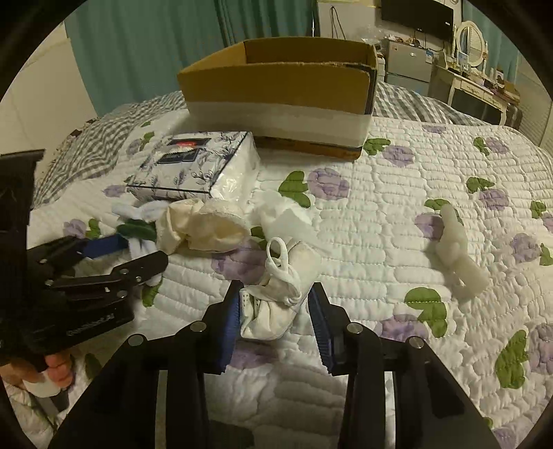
> Work out how far the surface at <100, 282> is from the camera's viewpoint.
9.6 centimeters
> Work out how far the surface at <404, 254> is from the camera's viewpoint.
14.7 centimeters
> Work out how far the surface at <237, 194> is from the camera's viewpoint.
18.0 centimeters
